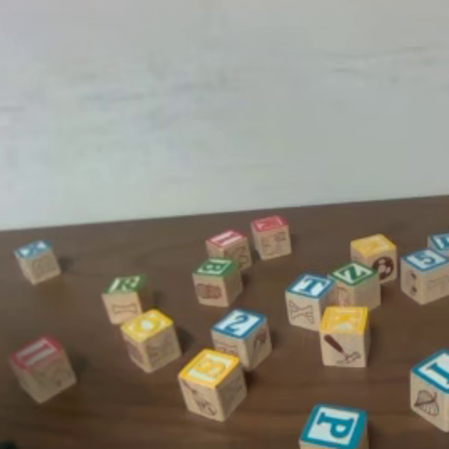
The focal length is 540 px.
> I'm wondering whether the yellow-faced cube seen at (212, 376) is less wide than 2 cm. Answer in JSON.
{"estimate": false}
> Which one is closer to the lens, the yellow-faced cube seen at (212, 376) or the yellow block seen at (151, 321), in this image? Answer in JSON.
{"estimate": "yellow-faced cube"}
